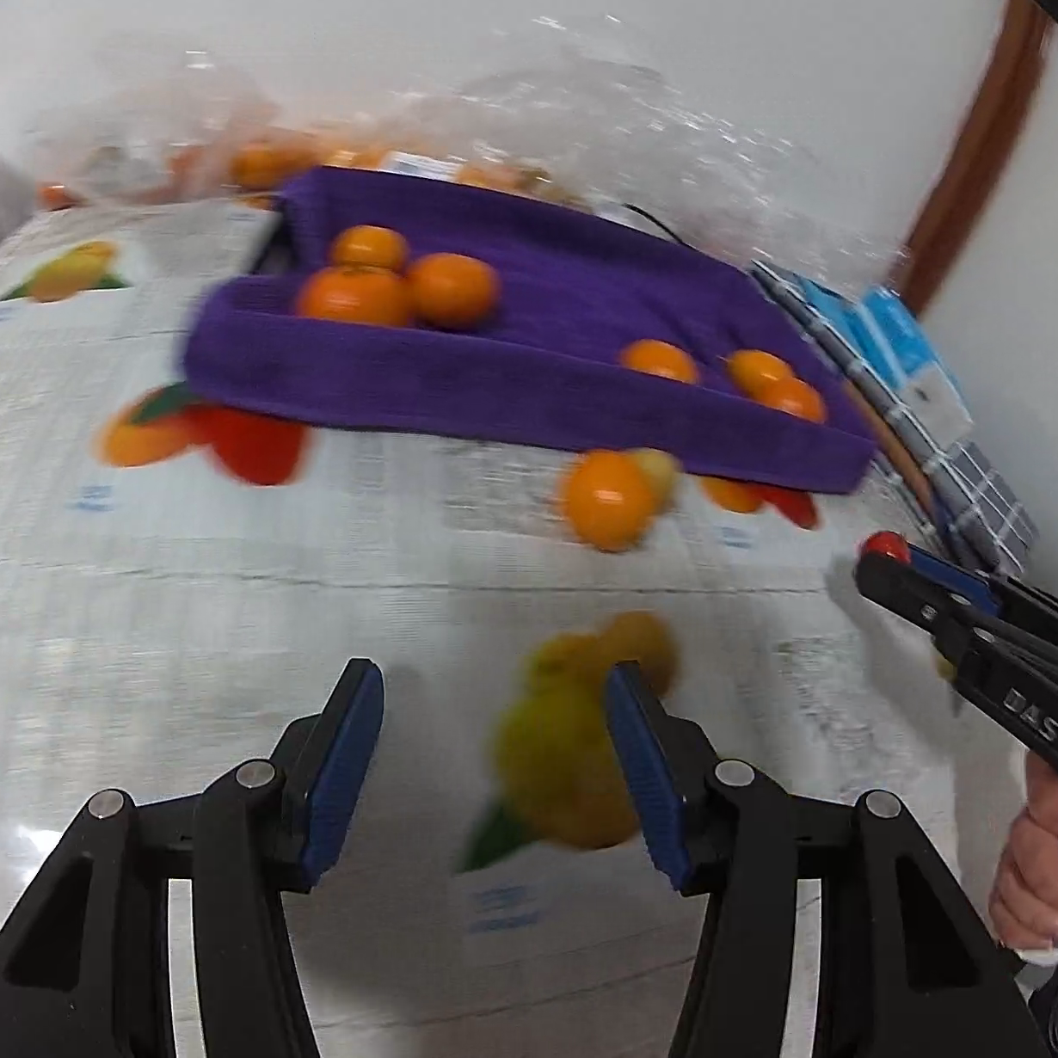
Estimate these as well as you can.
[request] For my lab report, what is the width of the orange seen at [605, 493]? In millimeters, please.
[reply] About 32 mm.
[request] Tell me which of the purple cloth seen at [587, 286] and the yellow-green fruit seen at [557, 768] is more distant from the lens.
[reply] The purple cloth.
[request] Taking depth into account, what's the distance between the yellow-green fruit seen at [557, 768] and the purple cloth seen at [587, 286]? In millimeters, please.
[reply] About 285 mm.
